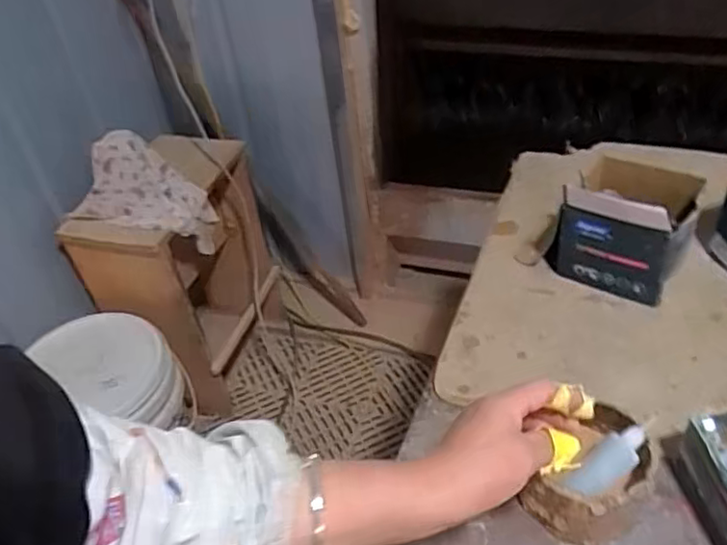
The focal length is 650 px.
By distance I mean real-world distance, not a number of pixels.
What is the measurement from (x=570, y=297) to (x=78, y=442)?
25.01 inches

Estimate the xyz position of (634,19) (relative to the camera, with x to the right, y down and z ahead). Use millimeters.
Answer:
(635, -593, 1496)

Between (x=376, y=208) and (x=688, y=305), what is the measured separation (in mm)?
1109

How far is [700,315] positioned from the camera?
770 millimetres

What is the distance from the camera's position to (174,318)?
158.3cm

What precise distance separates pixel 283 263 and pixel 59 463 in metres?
1.82

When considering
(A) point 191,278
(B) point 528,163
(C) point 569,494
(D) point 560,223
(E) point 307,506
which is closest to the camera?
(E) point 307,506

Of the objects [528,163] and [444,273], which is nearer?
[528,163]

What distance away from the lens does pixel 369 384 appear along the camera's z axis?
5.824 feet

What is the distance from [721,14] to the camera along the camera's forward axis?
1402 millimetres

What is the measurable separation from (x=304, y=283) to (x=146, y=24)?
981 mm

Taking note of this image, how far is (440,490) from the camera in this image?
42.4 centimetres

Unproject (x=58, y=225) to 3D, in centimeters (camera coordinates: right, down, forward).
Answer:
(-64.2, -9.8, 139.0)

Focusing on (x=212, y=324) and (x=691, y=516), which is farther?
(x=212, y=324)

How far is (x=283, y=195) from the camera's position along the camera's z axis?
205.7 cm

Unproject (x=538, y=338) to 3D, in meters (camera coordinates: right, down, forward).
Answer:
(0.210, 0.079, 0.769)

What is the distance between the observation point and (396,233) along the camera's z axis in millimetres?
1859

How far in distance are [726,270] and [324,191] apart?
1282mm

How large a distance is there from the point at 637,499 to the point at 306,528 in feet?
0.99

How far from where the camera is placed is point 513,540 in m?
0.59

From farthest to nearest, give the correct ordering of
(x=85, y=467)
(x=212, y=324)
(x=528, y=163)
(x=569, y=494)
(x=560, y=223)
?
(x=212, y=324), (x=528, y=163), (x=560, y=223), (x=569, y=494), (x=85, y=467)

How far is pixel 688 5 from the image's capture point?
142.3cm
